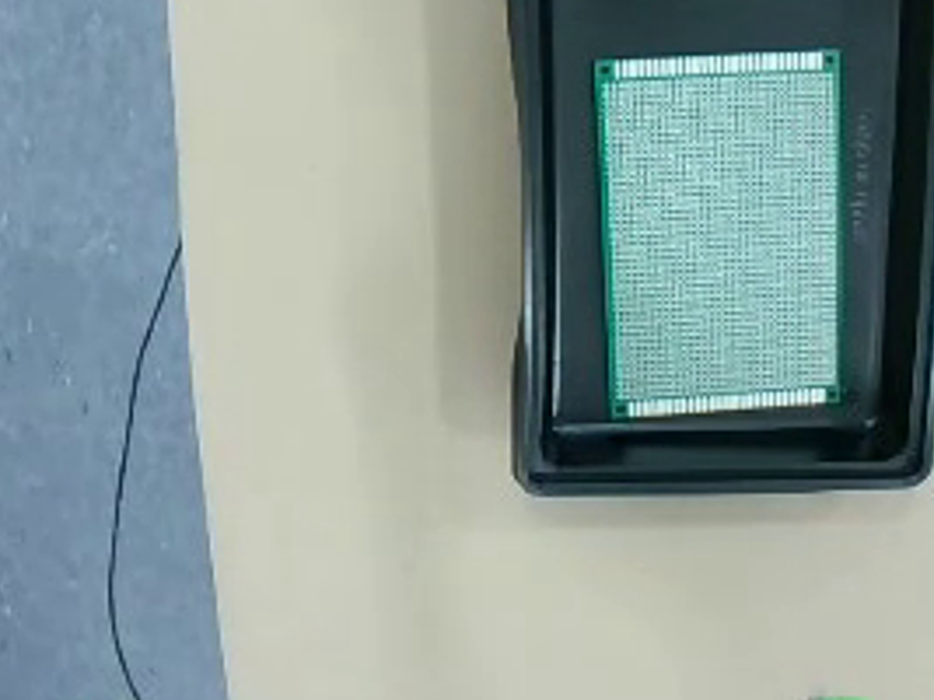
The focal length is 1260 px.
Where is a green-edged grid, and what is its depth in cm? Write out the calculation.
Position in the image: (722, 141)
Opposite edges: (717, 57), (733, 410)
Span in pixels = √((733 - 717)² + (410 - 57)²) = 353 px
True span ≈ 11.8 cm
Distance from the camera = focal length · true span / span in pixels = 1260 · 11.8 / 353 = 42.1 cm
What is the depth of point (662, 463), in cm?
40.5
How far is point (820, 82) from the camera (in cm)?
39.1
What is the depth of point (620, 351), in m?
0.417
